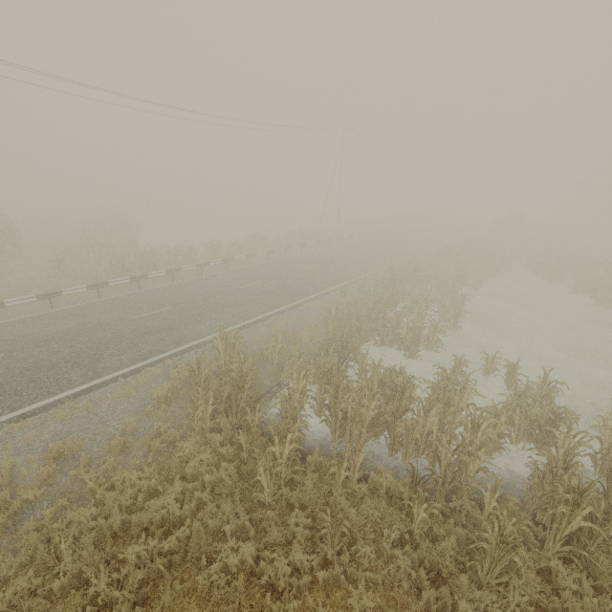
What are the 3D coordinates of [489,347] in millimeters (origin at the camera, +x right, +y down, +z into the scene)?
(8556, 1943, 14297)

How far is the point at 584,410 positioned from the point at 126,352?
15.7m

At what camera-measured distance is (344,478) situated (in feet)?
21.2

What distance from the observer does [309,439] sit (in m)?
8.17

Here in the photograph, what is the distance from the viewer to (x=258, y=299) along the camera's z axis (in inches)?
631

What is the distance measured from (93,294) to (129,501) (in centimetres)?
1401

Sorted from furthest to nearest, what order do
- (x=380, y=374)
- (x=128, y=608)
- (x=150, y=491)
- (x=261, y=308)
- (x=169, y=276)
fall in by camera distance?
(x=169, y=276) > (x=261, y=308) > (x=380, y=374) > (x=150, y=491) > (x=128, y=608)

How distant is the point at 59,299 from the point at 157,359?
362 inches

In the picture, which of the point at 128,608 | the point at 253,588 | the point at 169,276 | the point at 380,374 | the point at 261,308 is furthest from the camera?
the point at 169,276

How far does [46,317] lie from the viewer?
13.2m

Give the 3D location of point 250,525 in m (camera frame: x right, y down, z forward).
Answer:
(-1.05, 4.11, 5.73)

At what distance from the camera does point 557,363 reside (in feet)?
43.2

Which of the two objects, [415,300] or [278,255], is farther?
[278,255]

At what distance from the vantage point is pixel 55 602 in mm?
4820

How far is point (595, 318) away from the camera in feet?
58.5

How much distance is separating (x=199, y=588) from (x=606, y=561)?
6712 mm

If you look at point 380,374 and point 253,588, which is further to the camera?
point 380,374

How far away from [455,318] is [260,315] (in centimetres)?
923

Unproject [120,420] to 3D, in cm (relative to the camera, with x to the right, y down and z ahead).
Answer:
(-497, 305, 817)

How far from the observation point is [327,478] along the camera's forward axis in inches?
269

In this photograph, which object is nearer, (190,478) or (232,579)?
(232,579)

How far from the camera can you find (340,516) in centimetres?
536

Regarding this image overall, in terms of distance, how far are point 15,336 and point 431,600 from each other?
1499cm
